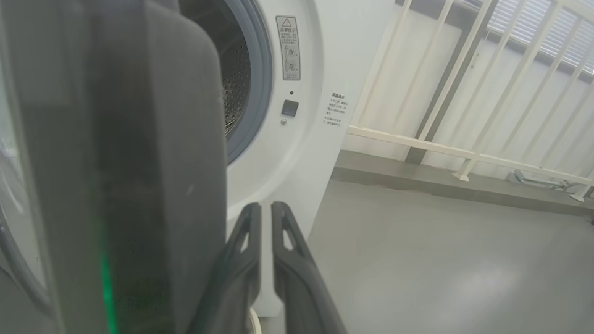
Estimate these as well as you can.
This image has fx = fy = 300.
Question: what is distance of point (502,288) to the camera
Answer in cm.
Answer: About 105.0 cm.

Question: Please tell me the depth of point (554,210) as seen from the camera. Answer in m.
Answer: About 1.921 m.

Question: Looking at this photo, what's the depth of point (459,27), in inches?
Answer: About 59.0 in.

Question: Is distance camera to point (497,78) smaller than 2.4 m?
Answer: Yes.

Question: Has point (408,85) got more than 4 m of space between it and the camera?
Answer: No.

